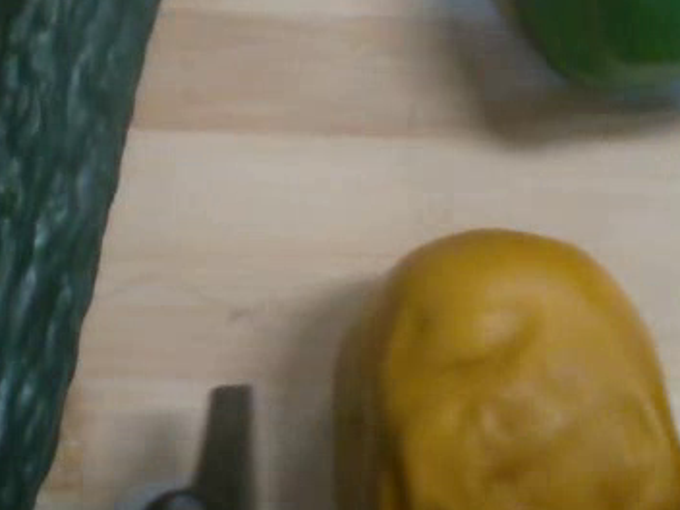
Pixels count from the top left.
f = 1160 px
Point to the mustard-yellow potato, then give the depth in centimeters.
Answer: (x=514, y=420), 15.9 centimeters
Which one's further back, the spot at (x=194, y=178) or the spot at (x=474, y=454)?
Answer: The spot at (x=194, y=178).
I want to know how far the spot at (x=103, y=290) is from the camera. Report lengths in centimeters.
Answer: Approx. 21.6 centimeters.
